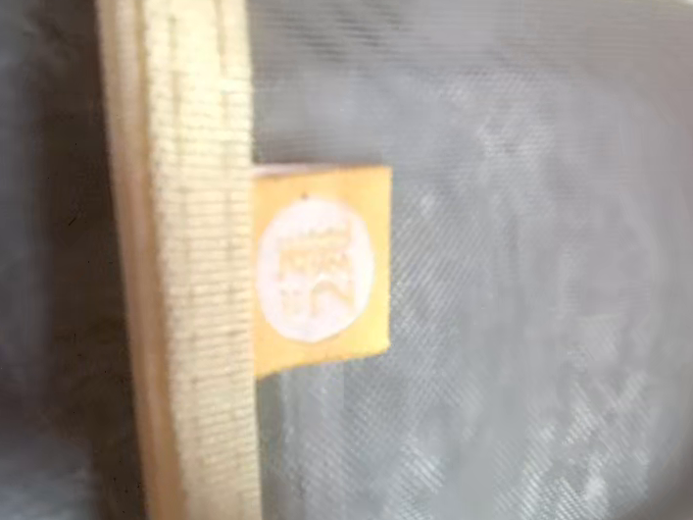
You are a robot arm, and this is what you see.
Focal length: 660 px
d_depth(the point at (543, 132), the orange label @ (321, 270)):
1.3 inches.
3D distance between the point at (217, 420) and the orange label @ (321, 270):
0.9 inches.
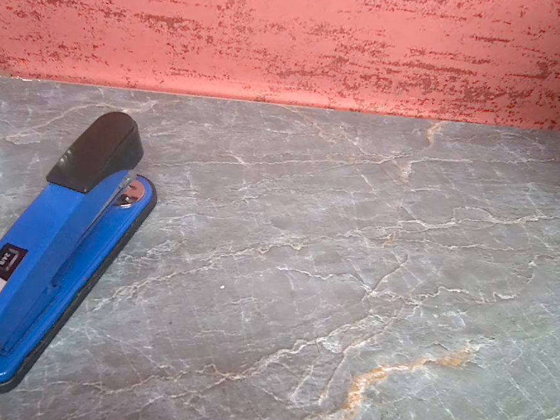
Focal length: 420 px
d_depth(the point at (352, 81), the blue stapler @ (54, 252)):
9.7 inches.
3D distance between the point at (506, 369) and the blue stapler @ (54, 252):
9.6 inches.
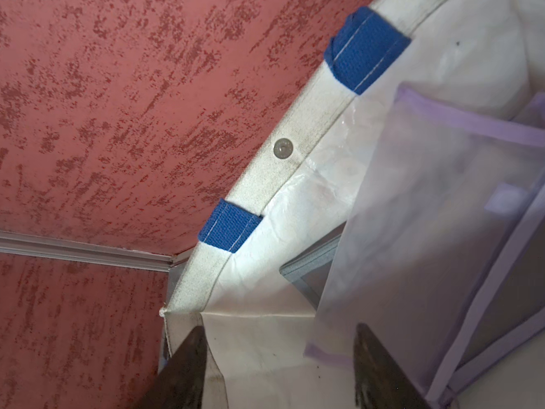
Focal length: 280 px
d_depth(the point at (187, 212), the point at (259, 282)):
11.7 inches.
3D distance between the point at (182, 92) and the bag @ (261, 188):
5.6 inches.
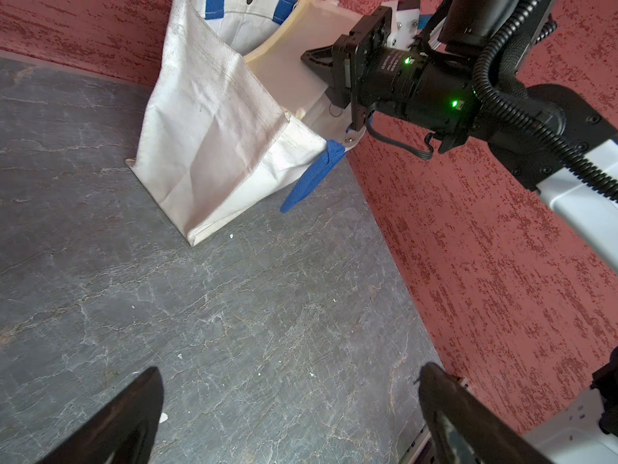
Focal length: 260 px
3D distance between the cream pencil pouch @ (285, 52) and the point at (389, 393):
22.6 inches.
